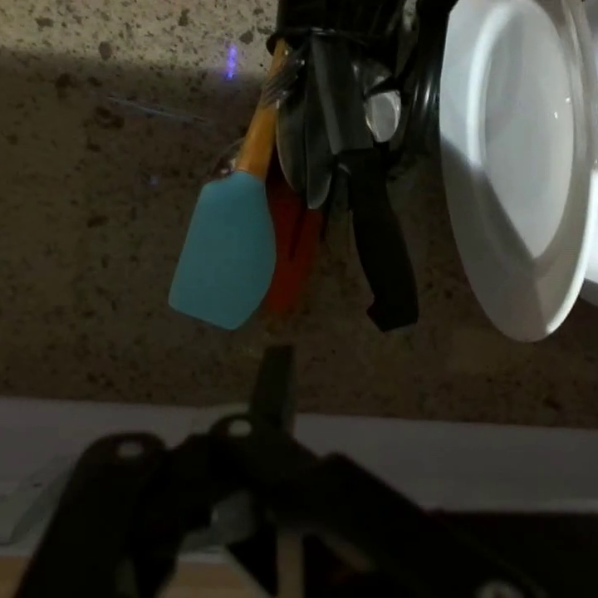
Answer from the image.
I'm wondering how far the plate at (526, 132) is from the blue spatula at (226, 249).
The real-world distance between the blue spatula and the plate is approximately 18.4 cm.

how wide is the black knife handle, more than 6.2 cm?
No

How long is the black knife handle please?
Lengthwise, the black knife handle comes in at around 10.7 cm.

